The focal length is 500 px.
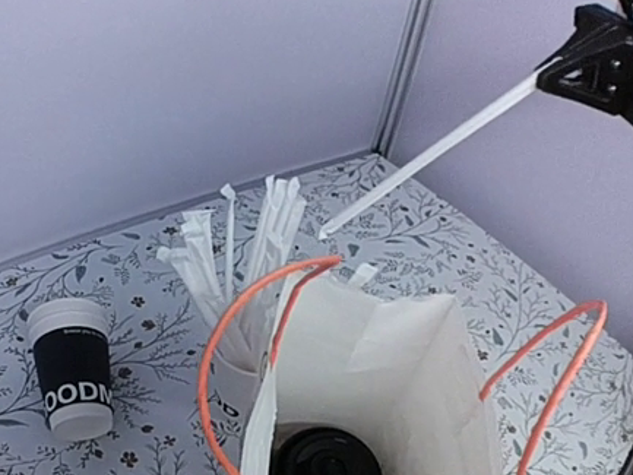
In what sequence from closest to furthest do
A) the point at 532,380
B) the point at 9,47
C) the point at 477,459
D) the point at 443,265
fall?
the point at 477,459, the point at 9,47, the point at 532,380, the point at 443,265

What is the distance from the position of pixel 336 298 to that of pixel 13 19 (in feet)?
1.499

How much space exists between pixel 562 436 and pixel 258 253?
462 mm

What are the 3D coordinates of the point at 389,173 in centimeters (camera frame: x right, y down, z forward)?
(14.4, -12.6, 96.7)

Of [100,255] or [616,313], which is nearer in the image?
[100,255]

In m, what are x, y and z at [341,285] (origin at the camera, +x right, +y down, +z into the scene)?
(0.015, 0.029, 0.296)

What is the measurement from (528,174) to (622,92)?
1.788 feet

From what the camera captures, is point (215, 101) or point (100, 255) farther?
point (215, 101)

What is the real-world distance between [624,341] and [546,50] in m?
0.518

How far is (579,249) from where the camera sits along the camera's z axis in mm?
807

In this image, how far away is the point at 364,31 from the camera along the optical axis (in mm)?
840

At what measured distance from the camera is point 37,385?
1.498 feet

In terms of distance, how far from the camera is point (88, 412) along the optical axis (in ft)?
1.290

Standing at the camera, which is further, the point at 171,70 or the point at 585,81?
the point at 171,70

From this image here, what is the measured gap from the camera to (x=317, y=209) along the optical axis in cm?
81.4

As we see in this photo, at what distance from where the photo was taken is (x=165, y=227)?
702 mm

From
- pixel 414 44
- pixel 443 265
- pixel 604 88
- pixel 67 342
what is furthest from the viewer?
pixel 414 44

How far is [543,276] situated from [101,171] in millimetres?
777

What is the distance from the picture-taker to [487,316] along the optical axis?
2.310 feet

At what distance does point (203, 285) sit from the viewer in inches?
14.71

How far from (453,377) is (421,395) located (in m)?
0.038

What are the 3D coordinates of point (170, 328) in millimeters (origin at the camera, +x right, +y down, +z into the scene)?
(-172, 107, 563)

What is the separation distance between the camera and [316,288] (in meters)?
0.296
